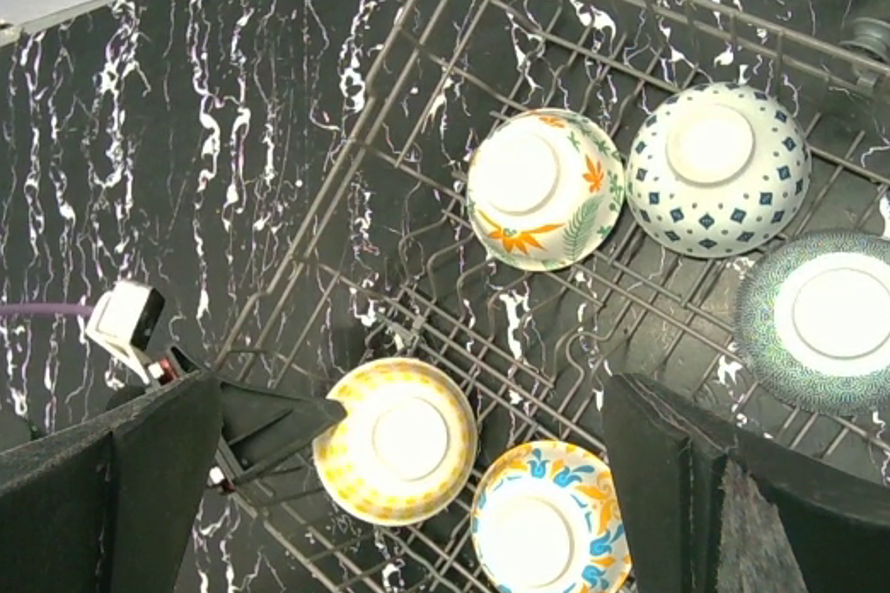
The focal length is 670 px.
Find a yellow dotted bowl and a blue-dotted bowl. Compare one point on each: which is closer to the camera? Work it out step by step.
Yellow dotted bowl: at (396, 462), depth ≈ 47.0 cm
Blue-dotted bowl: at (722, 155), depth ≈ 39.7 cm
Compare the depths: 39.7 < 47.0
Answer: blue-dotted bowl
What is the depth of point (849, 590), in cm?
6.3
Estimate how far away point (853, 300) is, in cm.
36.1
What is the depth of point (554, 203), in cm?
44.7
